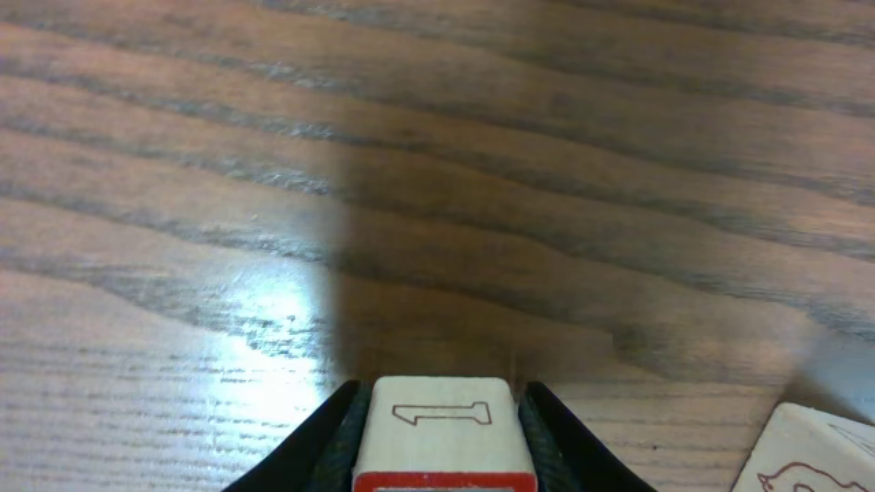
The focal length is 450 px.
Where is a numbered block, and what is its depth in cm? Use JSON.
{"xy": [442, 439], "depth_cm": 7.5}
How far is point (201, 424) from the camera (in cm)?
10.0
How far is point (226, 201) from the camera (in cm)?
8.9
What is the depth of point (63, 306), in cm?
9.3
